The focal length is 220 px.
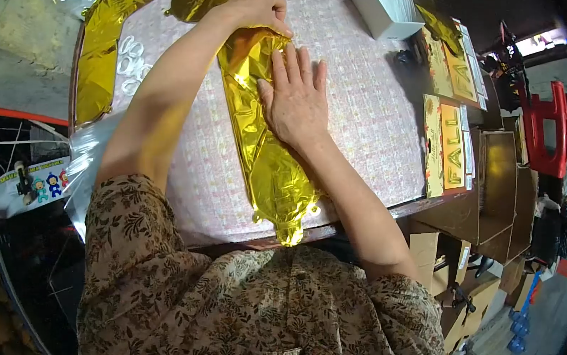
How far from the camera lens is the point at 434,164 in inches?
14.01

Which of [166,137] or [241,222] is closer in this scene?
[166,137]

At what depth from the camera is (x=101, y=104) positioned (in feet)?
0.99

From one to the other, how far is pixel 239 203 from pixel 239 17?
0.929 ft

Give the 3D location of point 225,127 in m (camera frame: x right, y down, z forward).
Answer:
(-0.092, -0.081, 0.337)

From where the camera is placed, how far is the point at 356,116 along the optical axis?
0.35m

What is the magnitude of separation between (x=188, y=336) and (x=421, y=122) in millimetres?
481

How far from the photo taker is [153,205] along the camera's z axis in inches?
6.81

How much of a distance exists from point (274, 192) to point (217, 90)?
0.634ft

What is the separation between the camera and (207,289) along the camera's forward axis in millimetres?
193

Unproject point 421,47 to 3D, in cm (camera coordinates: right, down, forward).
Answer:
(29.2, -27.0, 32.8)

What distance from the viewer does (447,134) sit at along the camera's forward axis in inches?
13.88

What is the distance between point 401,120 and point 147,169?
15.93 inches

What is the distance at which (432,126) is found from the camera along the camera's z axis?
0.35 m

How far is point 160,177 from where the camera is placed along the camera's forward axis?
0.20 m

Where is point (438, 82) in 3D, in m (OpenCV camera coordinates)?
(0.292, -0.179, 0.306)

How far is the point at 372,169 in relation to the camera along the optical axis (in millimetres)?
356

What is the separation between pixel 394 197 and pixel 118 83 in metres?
0.56

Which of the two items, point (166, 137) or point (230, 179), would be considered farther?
point (230, 179)

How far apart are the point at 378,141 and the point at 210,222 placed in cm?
31.6
